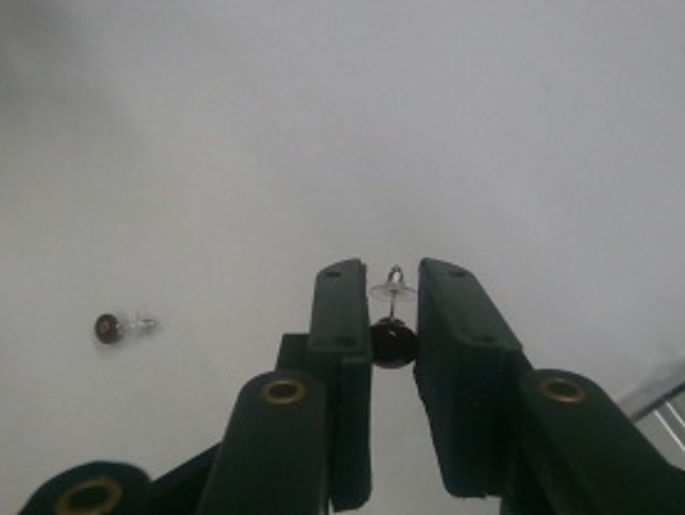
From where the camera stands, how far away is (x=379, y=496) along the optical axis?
0.609 ft

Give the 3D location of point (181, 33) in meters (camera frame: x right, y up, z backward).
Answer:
(-0.082, 0.114, -0.273)

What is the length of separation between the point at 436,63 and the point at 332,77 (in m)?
0.053

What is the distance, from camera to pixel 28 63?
10.29 inches

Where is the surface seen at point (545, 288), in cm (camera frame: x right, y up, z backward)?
(8.3, -1.3, -22.0)

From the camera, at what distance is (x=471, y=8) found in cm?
28.7

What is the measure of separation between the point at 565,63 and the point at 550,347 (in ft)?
0.492

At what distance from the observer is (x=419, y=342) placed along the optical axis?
0.327 ft

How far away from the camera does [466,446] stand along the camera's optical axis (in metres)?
0.077

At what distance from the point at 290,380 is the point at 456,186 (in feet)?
0.601

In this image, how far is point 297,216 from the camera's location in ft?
0.757

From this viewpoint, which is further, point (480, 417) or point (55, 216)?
point (55, 216)

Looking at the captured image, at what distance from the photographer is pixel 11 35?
0.268 meters

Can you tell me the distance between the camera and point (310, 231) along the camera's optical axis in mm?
228

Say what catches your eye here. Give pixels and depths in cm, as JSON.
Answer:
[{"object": "small dark-red stud earring", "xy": [391, 333], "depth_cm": 10.0}]

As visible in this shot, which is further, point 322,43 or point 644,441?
point 322,43

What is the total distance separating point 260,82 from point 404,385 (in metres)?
0.158

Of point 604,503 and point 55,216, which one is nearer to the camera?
point 604,503
